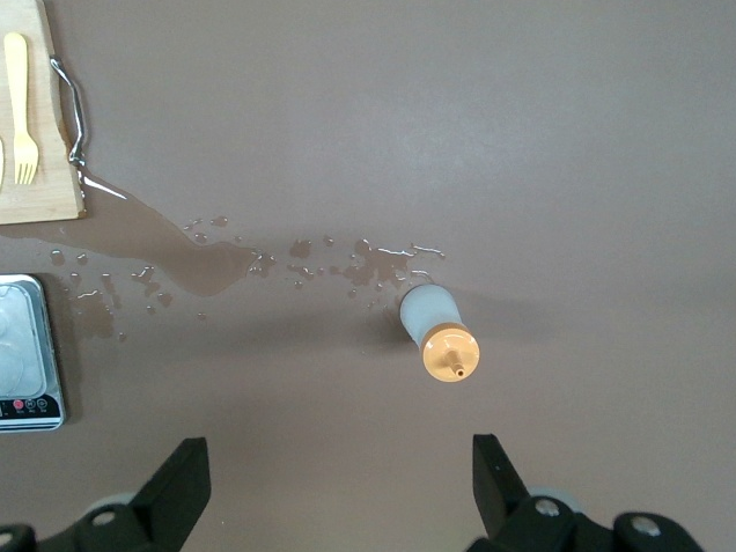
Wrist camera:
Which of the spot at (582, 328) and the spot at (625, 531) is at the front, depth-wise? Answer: spot at (625, 531)
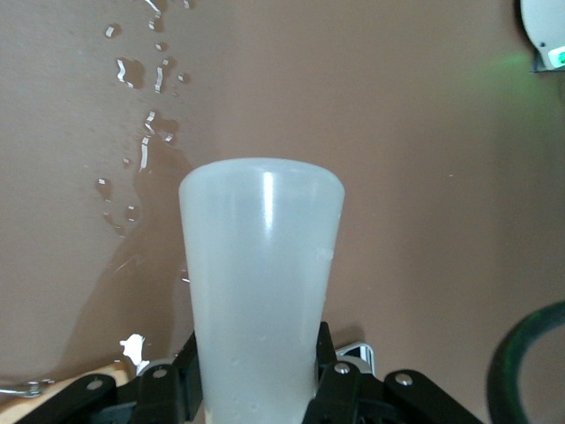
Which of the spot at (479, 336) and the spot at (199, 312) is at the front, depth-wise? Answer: spot at (199, 312)
